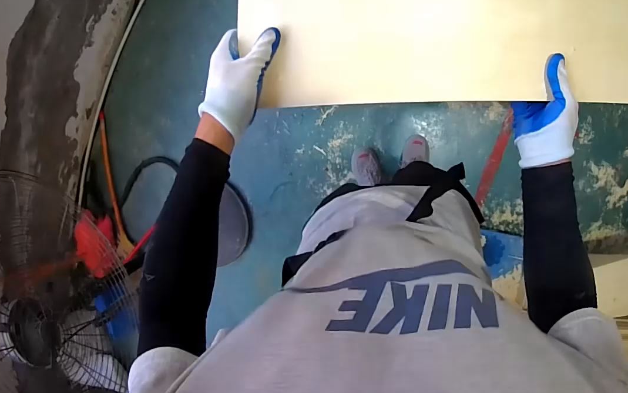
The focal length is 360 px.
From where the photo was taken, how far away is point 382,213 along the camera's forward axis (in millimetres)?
553

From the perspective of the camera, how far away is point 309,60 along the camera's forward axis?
40.0 cm

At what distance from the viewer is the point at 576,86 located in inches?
13.80

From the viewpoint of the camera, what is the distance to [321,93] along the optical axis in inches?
16.35

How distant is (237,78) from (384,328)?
286 millimetres

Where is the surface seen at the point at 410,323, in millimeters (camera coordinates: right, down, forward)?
(73, 103, 269)

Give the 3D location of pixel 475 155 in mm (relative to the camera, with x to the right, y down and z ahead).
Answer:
(650, -161, 1345)

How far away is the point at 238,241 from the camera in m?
1.523

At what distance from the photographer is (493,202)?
1.300 metres

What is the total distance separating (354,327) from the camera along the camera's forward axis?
0.882ft

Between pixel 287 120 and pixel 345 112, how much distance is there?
23.6cm

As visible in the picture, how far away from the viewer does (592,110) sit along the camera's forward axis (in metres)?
1.168

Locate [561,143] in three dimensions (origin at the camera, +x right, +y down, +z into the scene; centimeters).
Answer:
(28.8, -5.7, 34.7)

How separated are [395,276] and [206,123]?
0.255 m

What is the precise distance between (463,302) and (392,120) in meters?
1.147

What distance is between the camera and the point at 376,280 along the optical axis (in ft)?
1.071
